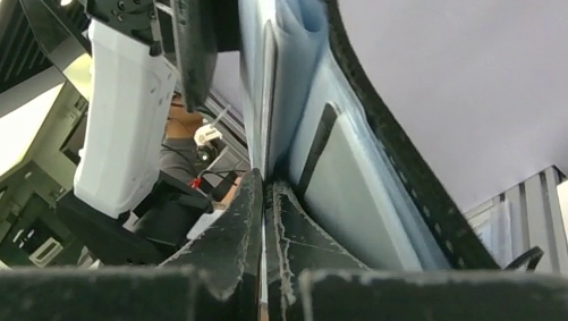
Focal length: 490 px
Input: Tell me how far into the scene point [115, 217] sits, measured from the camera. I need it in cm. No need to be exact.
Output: Approximately 42 cm.
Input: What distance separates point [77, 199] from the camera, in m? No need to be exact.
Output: The camera is 0.42 m from point [77, 199].
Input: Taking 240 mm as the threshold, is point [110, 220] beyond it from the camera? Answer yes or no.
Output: yes
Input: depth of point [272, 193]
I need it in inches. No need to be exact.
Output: 5 in or so.
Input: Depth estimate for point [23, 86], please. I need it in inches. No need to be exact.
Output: Roughly 159 in from the viewpoint.
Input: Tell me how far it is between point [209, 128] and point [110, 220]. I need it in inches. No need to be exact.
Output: The distance is about 15 in.
